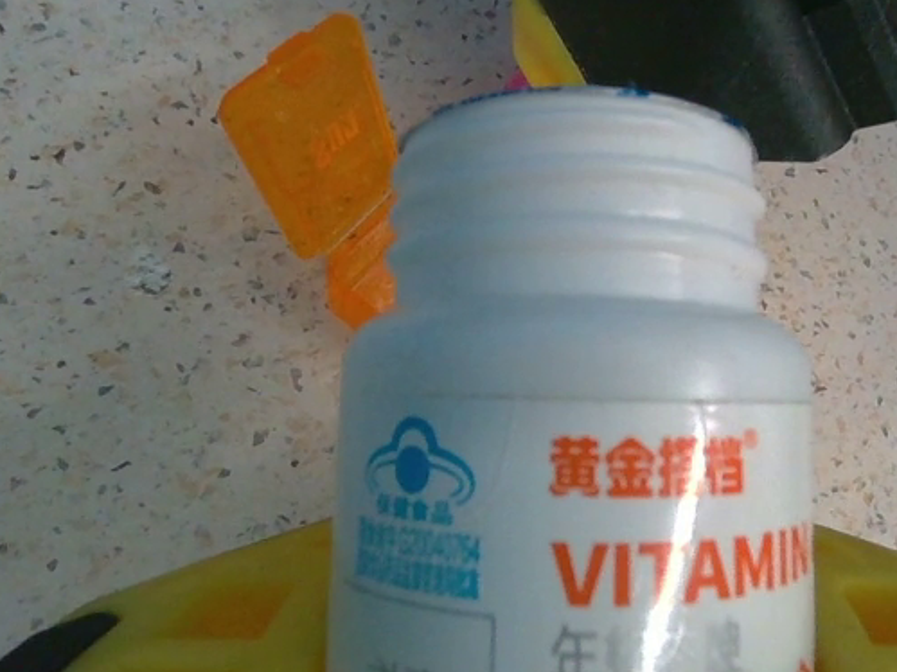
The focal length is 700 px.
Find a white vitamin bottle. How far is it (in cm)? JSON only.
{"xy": [574, 401], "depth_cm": 4.8}
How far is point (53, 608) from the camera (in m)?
0.120
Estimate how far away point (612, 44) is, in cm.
11.1
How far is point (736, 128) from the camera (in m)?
0.064
